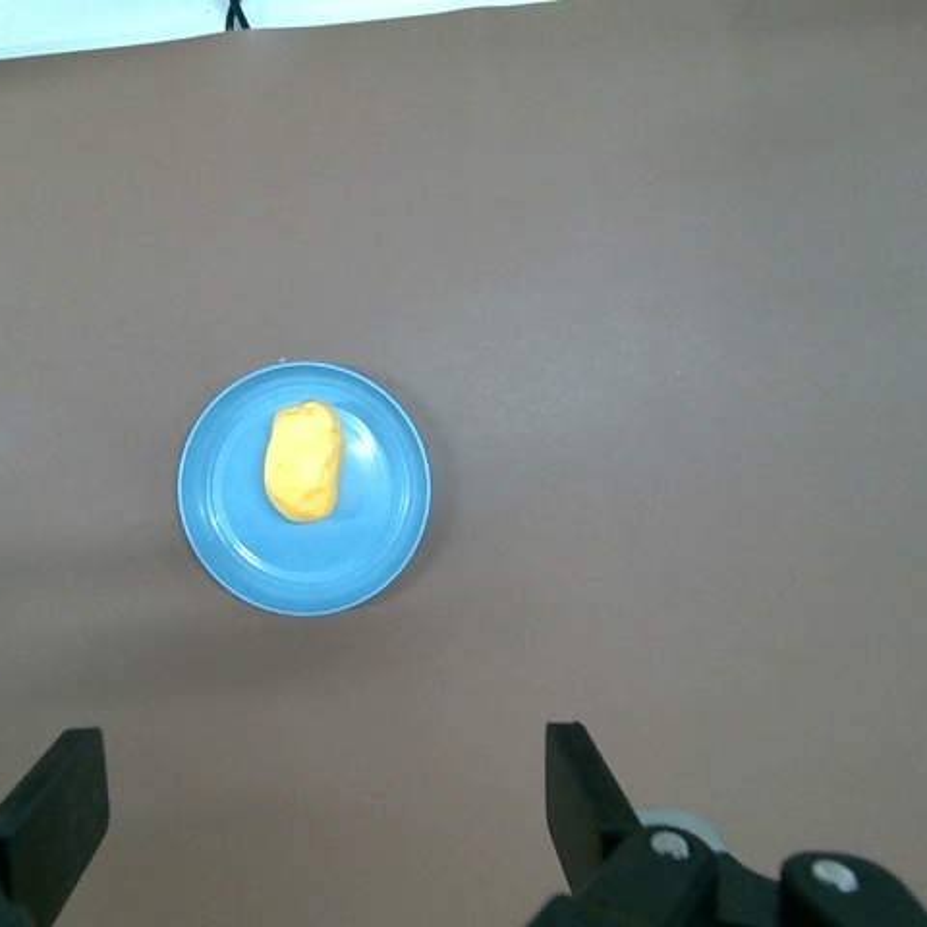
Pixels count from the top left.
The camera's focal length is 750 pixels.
Counting pixel columns from the left edge, does the plate @ <321, 568> come before the middle column?
A: no B: yes
B

If each had a box made to fit it snugly and you swapped their boxes, which would rattle around loosely, the yellow potato or the plate @ <321, 568>?
A: the plate B: the yellow potato
B

If a hand at the photo's centre retreats from the yellow potato, does it go left or right?
A: right B: left
A

Suppose the photo fades out column by column, beginning on the right. Is the yellow potato gone before the middle of the picture?
A: no B: yes
A

If the plate @ <321, 568> and the yellow potato were moved into a crowded drawer, which would need the larger clear patch, the yellow potato or the plate @ <321, 568>?
A: the yellow potato B: the plate
B

